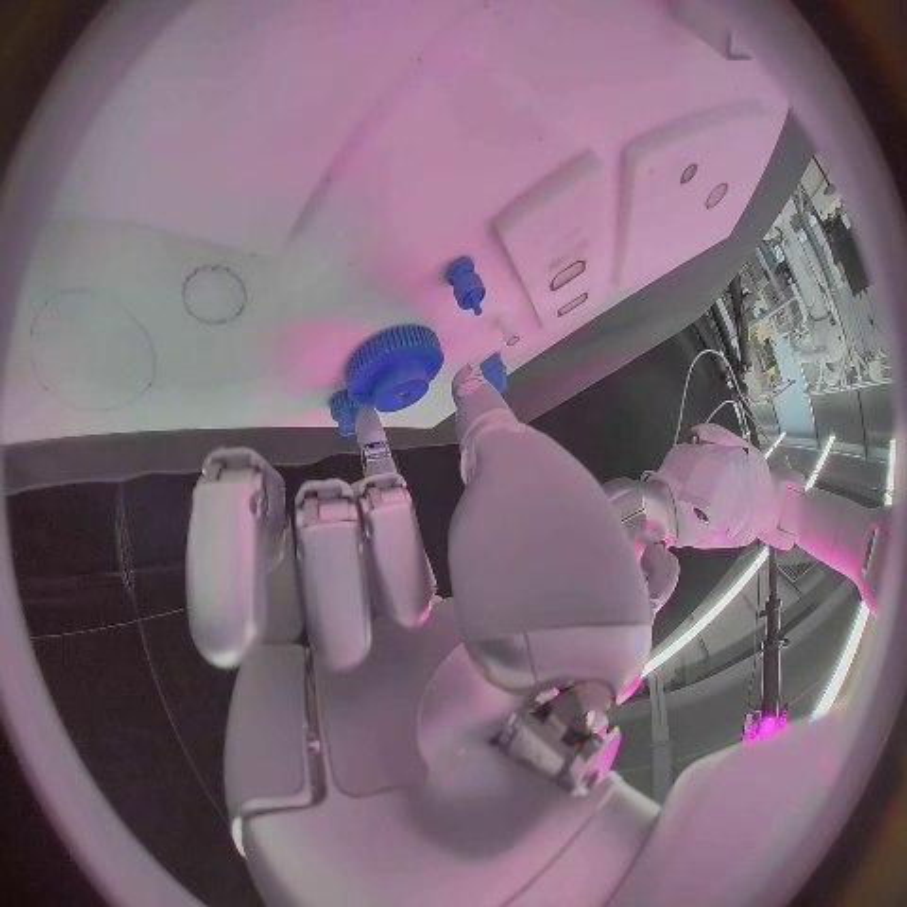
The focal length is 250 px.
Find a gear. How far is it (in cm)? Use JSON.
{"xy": [393, 365], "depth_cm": 13.3}
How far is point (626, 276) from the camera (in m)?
0.14
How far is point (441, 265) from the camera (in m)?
0.10
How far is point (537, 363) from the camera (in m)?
0.27
